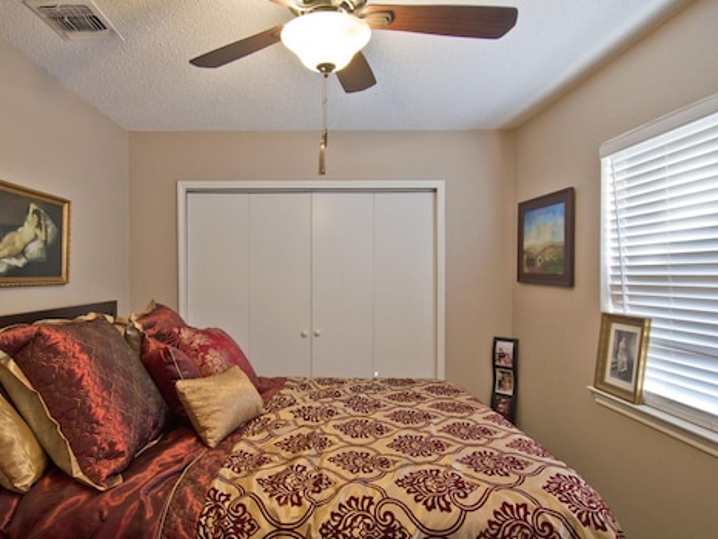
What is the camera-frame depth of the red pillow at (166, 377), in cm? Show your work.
Opposite edges: (141, 341), (187, 418)
Physical size across the line of sight ≈ 37.3 cm
Apparent size = √((187 - 141)² + (418 - 341)²) = 90 px
Focal length ≈ 390 px
Depth = focal length · physical size / apparent size = 390 · 37.3 / 90 = 161.6 cm
